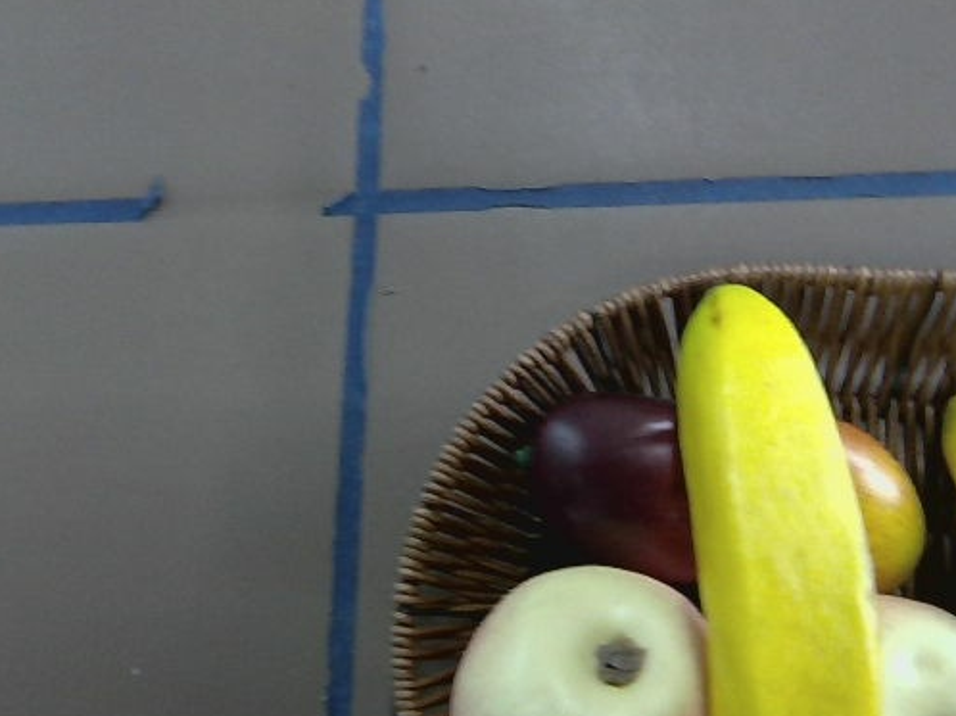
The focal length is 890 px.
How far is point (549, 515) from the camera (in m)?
0.274
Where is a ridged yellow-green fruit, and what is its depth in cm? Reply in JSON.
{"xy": [786, 574], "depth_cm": 20.5}
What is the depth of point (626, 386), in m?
0.297
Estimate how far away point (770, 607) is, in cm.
20.5
